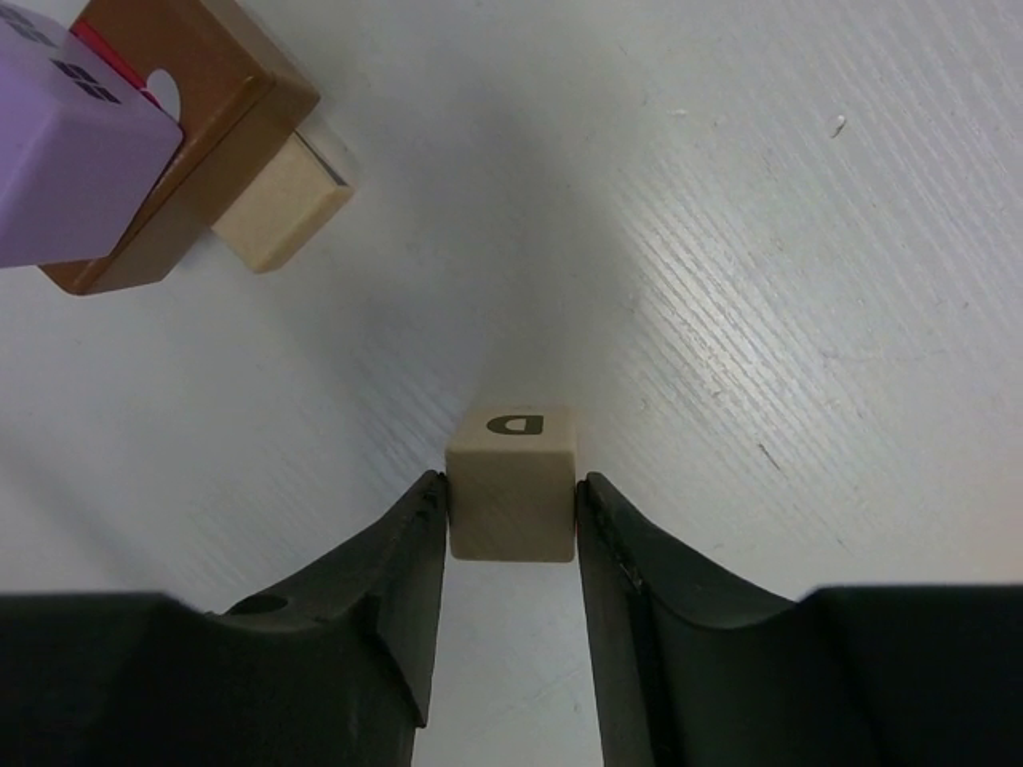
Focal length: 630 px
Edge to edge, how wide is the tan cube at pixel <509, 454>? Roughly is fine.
1 in.
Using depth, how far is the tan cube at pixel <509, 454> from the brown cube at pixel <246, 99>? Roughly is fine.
3 in.
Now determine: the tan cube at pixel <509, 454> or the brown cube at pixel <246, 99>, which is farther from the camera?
The tan cube.
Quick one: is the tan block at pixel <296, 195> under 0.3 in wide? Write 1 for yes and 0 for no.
0
